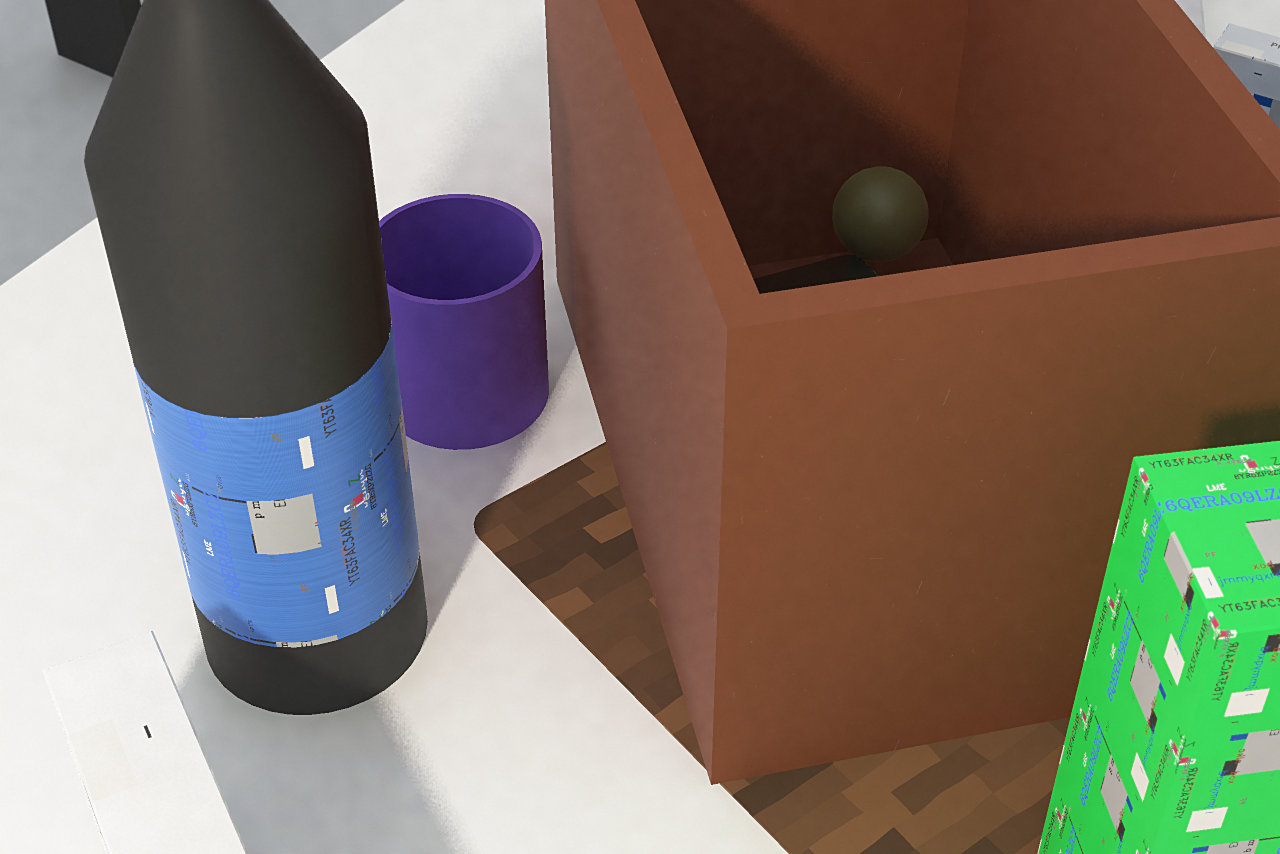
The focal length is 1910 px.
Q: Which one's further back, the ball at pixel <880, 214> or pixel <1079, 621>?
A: The ball at pixel <880, 214>
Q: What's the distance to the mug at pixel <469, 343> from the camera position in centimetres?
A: 79.2 cm
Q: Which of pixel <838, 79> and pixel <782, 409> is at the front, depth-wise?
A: Pixel <782, 409>
